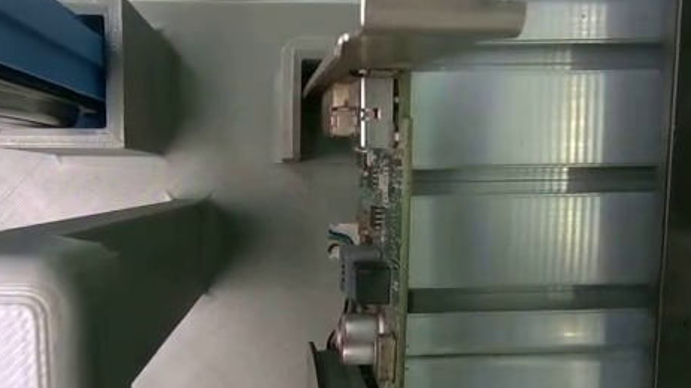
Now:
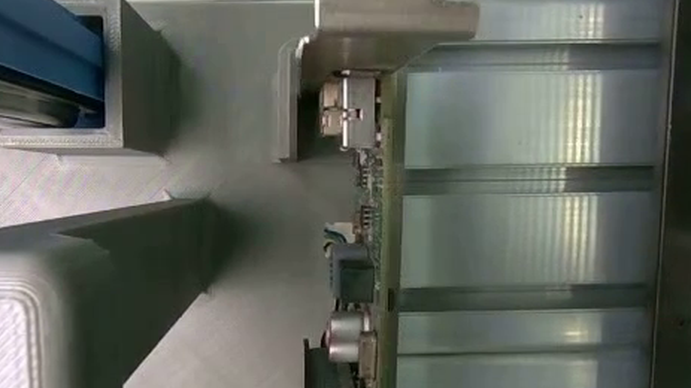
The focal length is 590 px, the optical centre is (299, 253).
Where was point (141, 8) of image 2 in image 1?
[141, 7]
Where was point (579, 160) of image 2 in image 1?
[582, 160]
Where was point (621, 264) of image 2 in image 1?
[623, 265]
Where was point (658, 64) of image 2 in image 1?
[661, 65]
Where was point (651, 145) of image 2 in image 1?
[653, 145]
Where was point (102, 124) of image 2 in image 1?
[103, 124]
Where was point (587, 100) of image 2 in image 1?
[589, 100]
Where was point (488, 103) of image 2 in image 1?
[491, 103]
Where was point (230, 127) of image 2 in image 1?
[231, 127]
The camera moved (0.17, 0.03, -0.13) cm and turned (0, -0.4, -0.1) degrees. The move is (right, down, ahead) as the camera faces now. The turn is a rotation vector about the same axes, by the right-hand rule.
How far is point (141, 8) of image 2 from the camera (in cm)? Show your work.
Match in image 1: (141, 7)
Lens distortion: small
Without the rotation = (141, 7) rotated by (0, 0.4, 0.1) degrees = (146, 7)
Shift in x = 146 - 141 = 5 px, too small to triangulate
Depth: about 18.4 cm
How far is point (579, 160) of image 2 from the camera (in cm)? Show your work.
Match in image 1: (582, 160)
Lens distortion: small
Without the rotation = (582, 160) rotated by (0, 0.4, 0.1) degrees = (587, 160)
Shift in x = 587 - 579 = 8 px, too small to triangulate
Depth: about 19.2 cm
